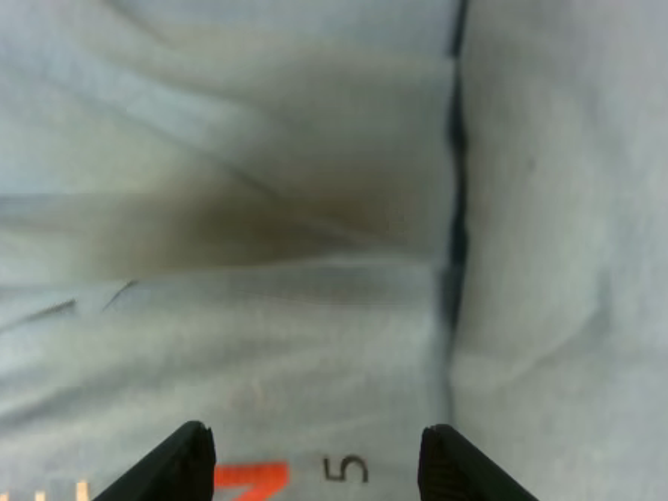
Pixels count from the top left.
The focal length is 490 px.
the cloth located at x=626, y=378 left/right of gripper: right
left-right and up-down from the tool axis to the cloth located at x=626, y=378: right: 10 cm, down: 2 cm
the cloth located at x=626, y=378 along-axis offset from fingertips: 5 cm
